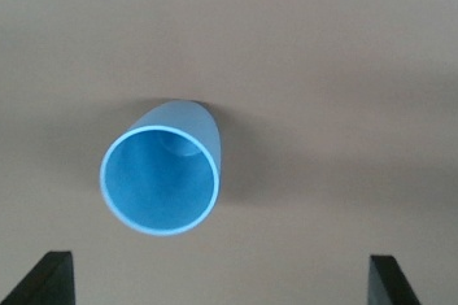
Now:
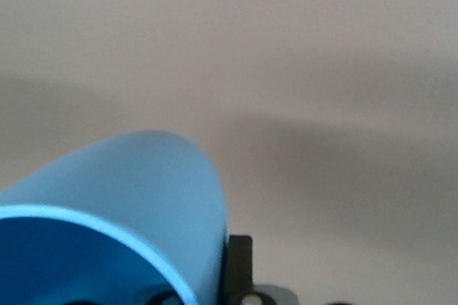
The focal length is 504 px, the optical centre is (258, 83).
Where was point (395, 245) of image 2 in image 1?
[315, 166]
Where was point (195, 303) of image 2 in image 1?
moved
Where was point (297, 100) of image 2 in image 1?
[222, 47]
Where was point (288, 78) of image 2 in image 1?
[213, 29]
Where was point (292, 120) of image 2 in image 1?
[219, 63]
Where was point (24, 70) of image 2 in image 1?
[1, 36]
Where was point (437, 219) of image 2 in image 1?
[348, 141]
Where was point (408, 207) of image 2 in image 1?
[322, 131]
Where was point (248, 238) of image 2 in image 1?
on the gripper
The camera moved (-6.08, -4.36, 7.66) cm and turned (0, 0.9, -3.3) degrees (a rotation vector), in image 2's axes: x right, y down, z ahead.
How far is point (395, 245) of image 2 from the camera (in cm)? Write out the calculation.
In image 1: (315, 166)
Lens distortion: small
Without the rotation = (315, 166) rotated by (0, -0.9, 3.3) degrees = (302, 169)
Disparity in x = 302 - 395 = -93 px
Pixels from centre = 302 - 258 = 44 px
Depth = (focal length * move right - pixels from centre * move ahead) / disparity = (504 * (-6.08) - 44 * 7.66) / (-93) = (-3064.32 - 337.04) / (-93) = -3401.36 / (-93) = 36.6 cm
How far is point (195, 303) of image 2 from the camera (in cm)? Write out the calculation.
In image 1: it moved, so can't triangulate
Estimated depth ≈ 11.2 cm
